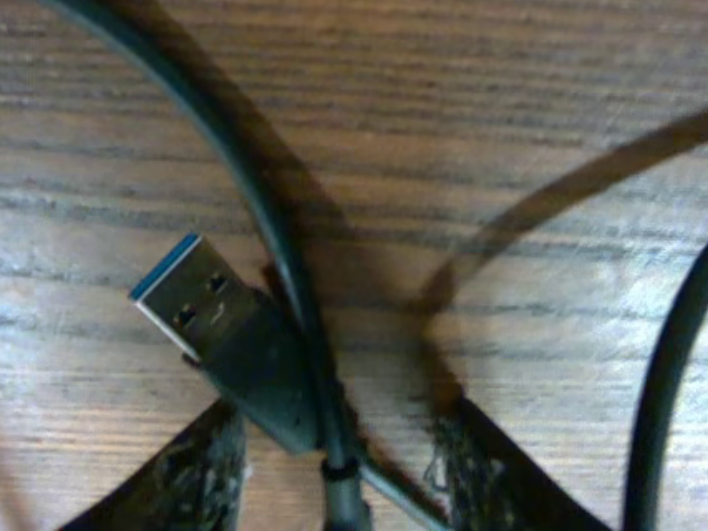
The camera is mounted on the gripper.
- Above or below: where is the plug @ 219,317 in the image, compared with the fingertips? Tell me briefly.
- The plug @ 219,317 appears above the fingertips in the image.
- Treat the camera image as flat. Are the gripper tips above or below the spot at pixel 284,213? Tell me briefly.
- In the camera image, the gripper tips are below the spot at pixel 284,213.
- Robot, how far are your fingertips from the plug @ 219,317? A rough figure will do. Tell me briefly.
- The distance from the fingertips to the plug @ 219,317 is 0.03 metres.
